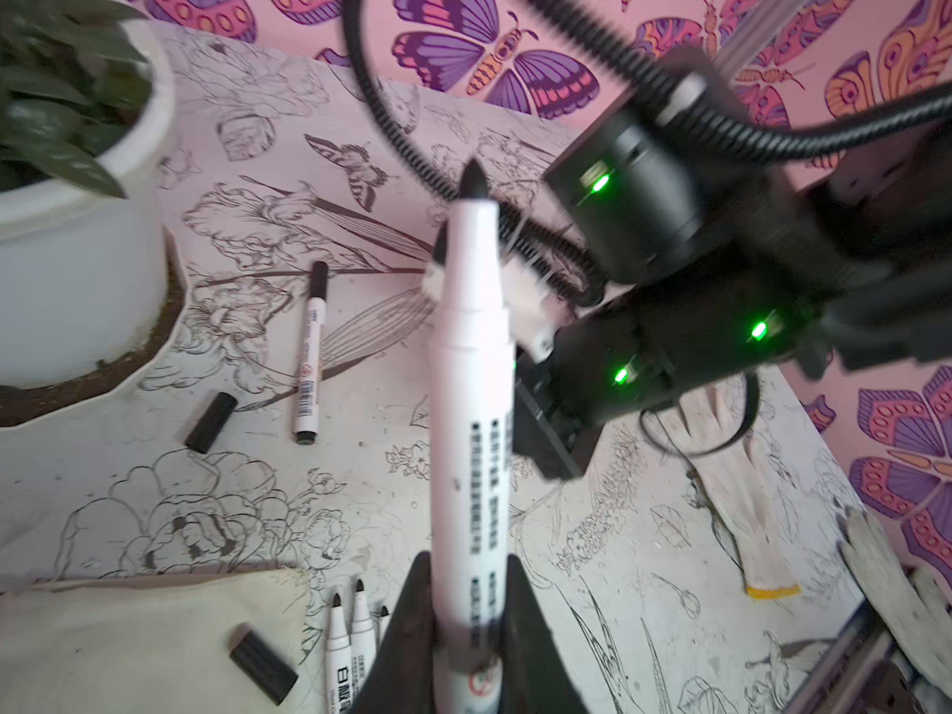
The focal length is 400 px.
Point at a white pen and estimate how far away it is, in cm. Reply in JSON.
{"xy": [482, 482], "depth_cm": 6.0}
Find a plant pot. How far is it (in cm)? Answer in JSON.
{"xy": [41, 261], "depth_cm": 15.6}
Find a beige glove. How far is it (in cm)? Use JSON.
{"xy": [735, 472], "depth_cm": 44.4}
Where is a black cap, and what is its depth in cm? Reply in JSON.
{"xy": [319, 276], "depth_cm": 31.8}
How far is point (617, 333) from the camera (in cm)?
19.7
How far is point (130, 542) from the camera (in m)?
0.211
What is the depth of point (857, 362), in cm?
13.6
